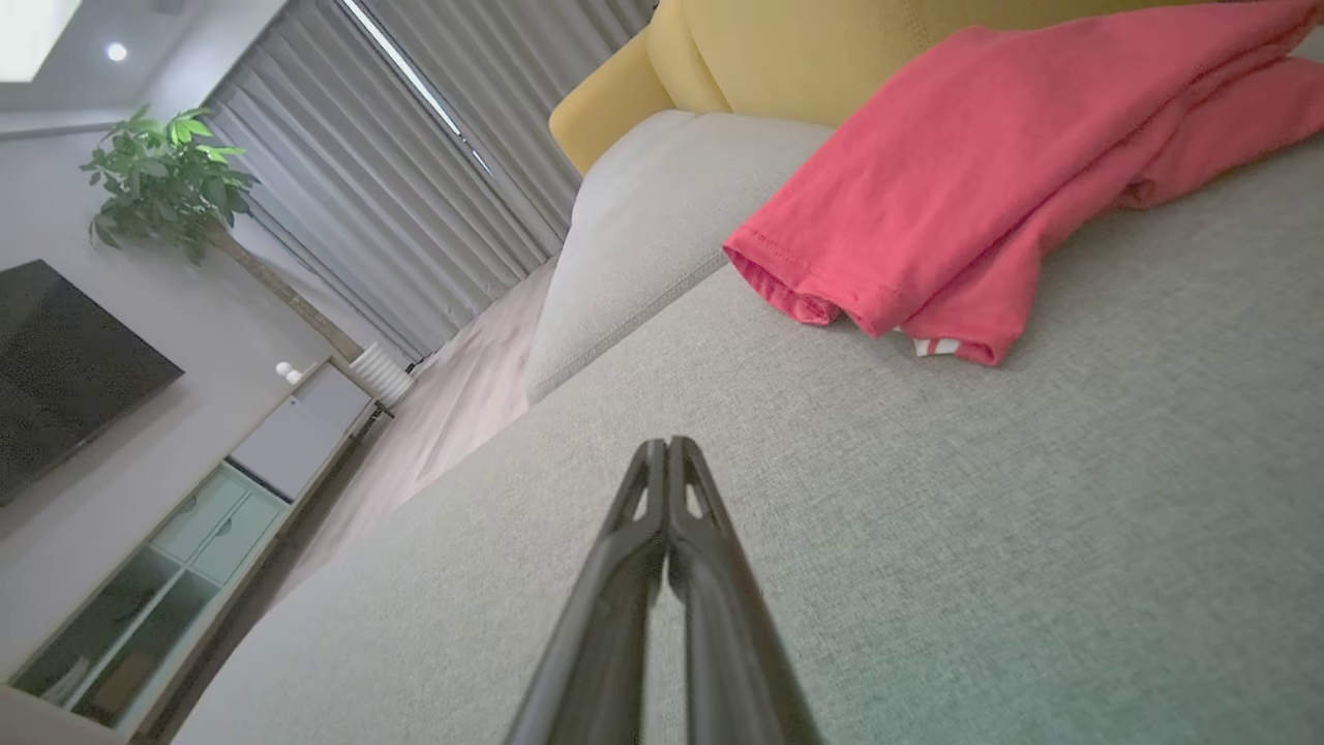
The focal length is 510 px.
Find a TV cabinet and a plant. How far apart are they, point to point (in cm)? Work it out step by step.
TV cabinet: pixel (206, 517), depth: about 188.4 cm
Plant: pixel (166, 176), depth: about 244.7 cm
Gap in the image plane: about 176.8 cm
Depth gap = 244.7 - 188.4 = 56.3 cm
Total distance = sqrt(gap in the image plane^2 + depth gap^2) = sqrt(176.8^2 + 56.3^2) = 185.5 cm
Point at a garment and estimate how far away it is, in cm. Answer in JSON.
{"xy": [983, 185], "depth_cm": 20.1}
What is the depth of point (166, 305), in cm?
251.1
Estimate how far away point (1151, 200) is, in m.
0.188
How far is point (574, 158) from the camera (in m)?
2.590
